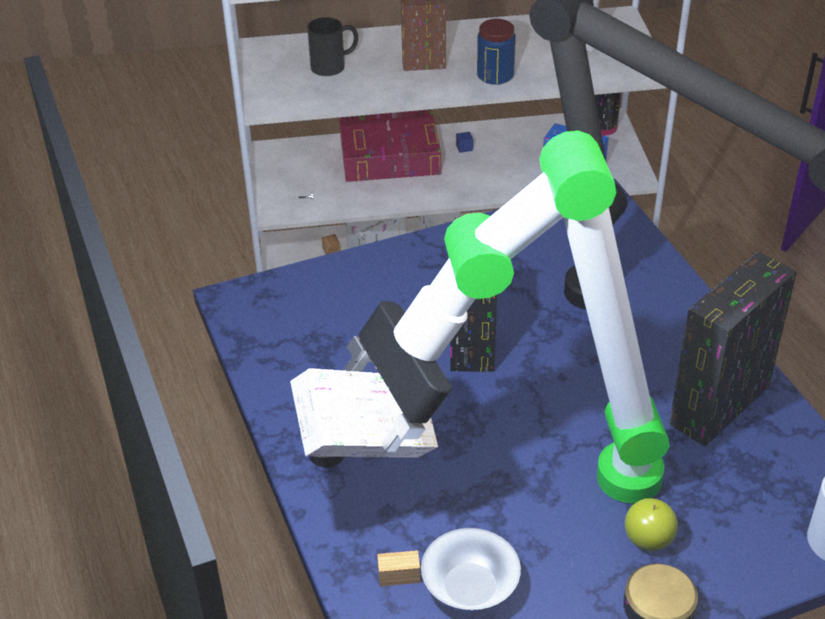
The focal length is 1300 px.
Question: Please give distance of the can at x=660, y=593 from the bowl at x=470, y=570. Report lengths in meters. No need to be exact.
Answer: 0.2 meters

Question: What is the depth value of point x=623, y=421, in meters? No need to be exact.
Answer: 1.6 meters

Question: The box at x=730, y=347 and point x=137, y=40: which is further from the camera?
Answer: point x=137, y=40

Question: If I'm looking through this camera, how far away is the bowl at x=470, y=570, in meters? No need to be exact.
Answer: 1.6 meters

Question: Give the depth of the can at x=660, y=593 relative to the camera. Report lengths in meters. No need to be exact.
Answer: 1.5 meters

